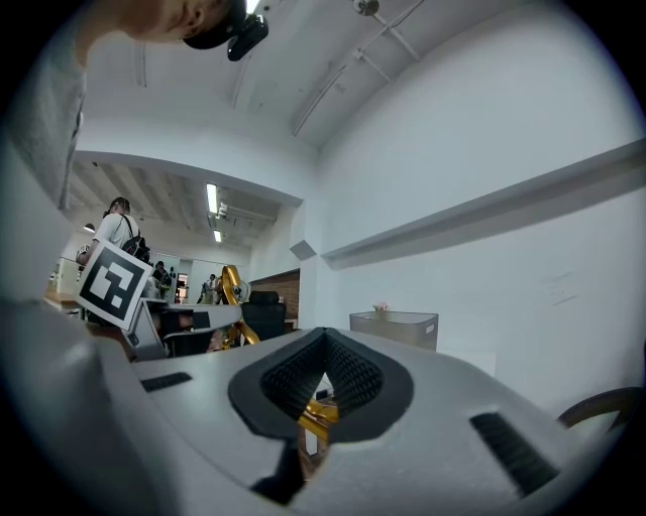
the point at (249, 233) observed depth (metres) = 5.36
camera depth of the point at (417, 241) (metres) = 0.89
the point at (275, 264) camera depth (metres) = 3.14
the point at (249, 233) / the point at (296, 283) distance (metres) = 3.99
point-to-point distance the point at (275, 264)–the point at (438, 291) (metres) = 2.95
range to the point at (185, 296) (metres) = 4.67
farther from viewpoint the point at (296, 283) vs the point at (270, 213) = point at (270, 213)
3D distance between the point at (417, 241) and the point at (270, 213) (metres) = 3.82
